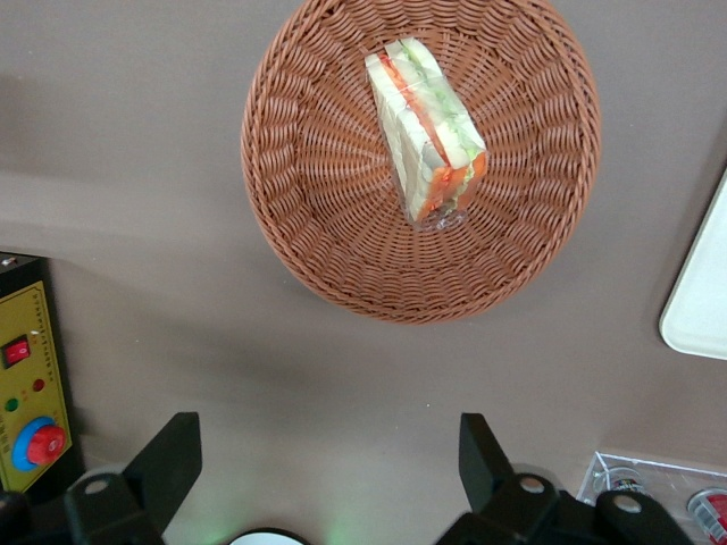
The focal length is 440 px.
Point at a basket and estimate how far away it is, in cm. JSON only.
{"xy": [319, 193], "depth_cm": 42.1}
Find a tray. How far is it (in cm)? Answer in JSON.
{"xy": [699, 295], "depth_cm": 43.6}
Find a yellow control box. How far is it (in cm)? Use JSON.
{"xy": [28, 376], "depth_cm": 47.8}
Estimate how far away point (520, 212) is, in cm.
41.1
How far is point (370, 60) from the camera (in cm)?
36.6
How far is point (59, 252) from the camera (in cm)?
48.7
